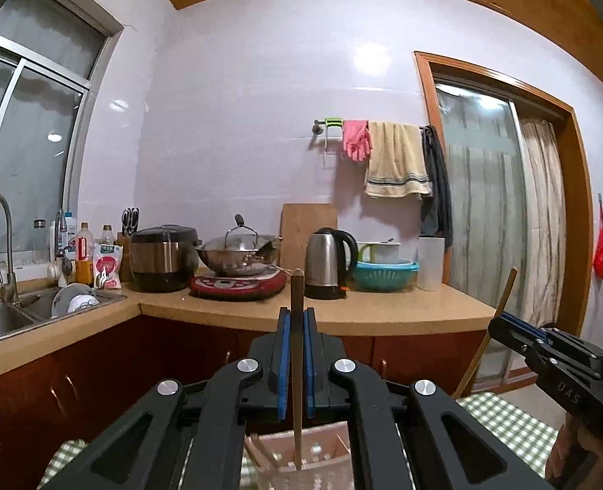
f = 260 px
Question: What is the distance between the camera and pixel x=168, y=120? Reply in plain English.
Answer: The camera is 1271 millimeters from pixel x=168, y=120.

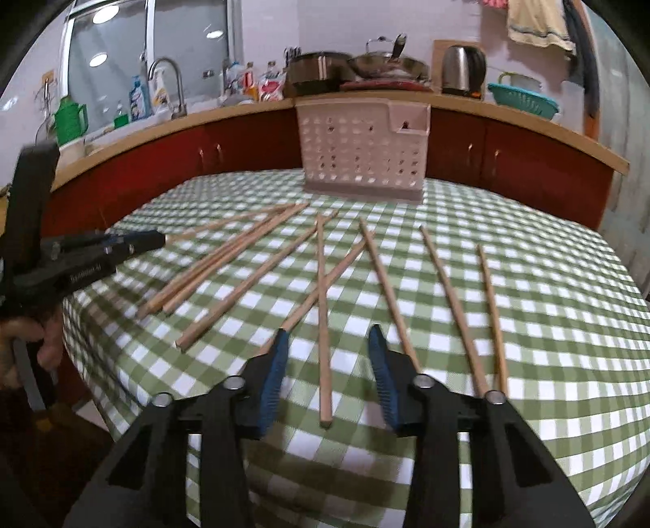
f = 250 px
Question: What is the distance between the camera and pixel x=126, y=377? Reply in plain English.
Answer: The camera is 130 millimeters from pixel x=126, y=377.

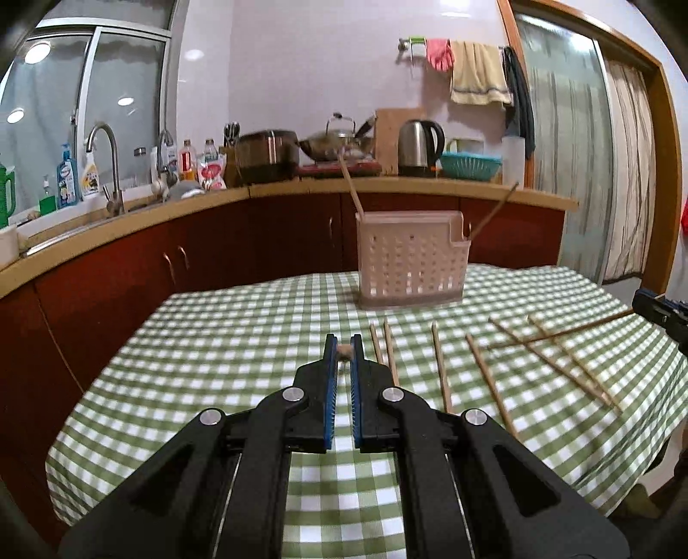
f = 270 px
Question: What is the distance between the camera and pixel x=348, y=299? Reply in plain English.
Answer: The camera is 458 millimeters from pixel x=348, y=299.

